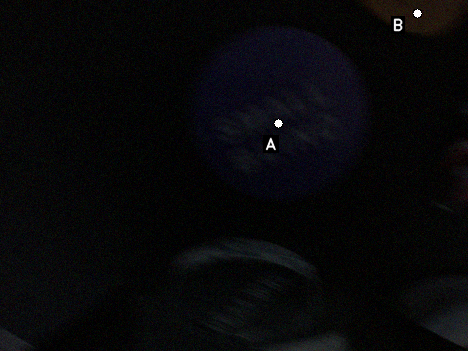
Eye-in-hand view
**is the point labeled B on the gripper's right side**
Yes

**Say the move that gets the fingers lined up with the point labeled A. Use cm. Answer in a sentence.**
Pointing the fingers straight at the point labeled A calls for a shift of 1.0 centimetres right and 7.2 centimetres up.

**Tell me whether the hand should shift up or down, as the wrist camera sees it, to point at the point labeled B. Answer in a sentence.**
To face the point labeled B head-on, the arm should shift in its camera frame up.

